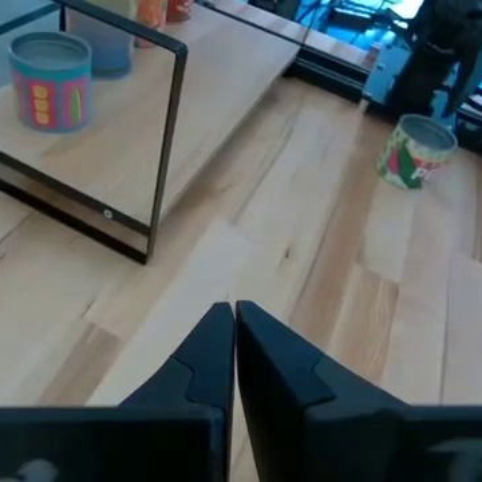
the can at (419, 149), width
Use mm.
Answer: 61
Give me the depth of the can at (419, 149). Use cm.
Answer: 45.6
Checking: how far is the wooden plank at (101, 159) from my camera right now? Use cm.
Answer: 35.5
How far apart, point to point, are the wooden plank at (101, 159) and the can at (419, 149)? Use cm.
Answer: 33.3
